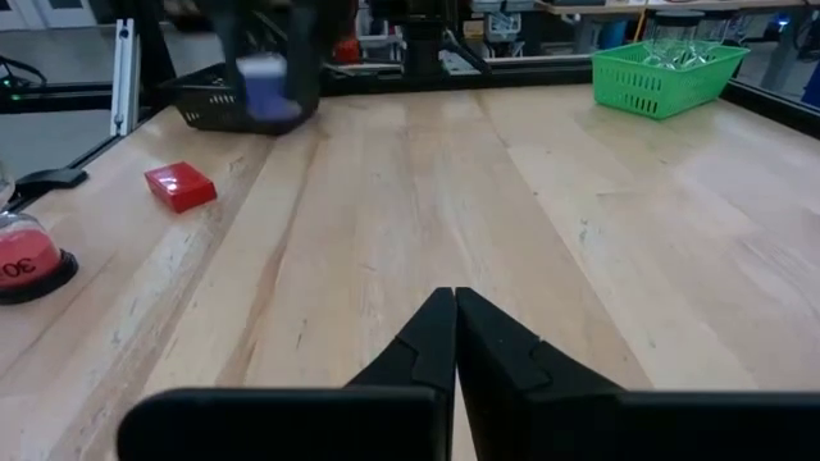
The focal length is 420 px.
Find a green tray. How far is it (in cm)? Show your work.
Location: (647, 90)
Opposite edges: (594, 79), (726, 83)
Apparent size = sqrt((726 - 594)**2 + (83 - 79)**2) = 132 px
Physical size ~ 15.4 cm
Distance from the camera = focal length * physical size / apparent size = 420 * 15.4 / 132 = 49.0 cm
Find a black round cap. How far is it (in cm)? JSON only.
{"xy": [23, 293], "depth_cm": 24.5}
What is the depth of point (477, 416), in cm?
8.0
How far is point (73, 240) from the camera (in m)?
0.302
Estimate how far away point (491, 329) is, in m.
0.078
